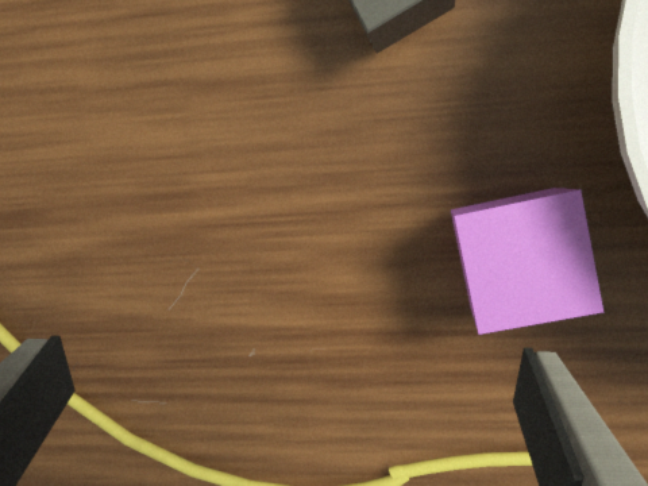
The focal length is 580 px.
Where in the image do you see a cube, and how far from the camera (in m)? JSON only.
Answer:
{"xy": [527, 259], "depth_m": 0.163}

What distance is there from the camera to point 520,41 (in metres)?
0.190

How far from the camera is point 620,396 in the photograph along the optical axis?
19.6 centimetres

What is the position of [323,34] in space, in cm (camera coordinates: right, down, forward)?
(0.0, -7.3, 20.2)

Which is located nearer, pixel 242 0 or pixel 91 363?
pixel 242 0

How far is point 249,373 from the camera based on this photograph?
0.724 ft

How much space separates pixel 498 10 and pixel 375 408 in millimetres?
146

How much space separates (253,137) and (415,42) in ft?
0.216

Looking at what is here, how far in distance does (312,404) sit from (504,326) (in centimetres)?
8.5

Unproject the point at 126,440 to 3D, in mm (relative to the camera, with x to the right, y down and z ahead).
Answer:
(-76, 76, 228)

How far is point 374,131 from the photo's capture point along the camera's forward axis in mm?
202

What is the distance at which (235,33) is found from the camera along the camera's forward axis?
0.208 meters

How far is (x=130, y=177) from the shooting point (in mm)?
221

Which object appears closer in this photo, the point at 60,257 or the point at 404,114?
the point at 404,114

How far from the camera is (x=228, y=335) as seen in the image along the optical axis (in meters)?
0.221

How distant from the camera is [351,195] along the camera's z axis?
0.206 metres

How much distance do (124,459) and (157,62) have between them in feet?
0.506
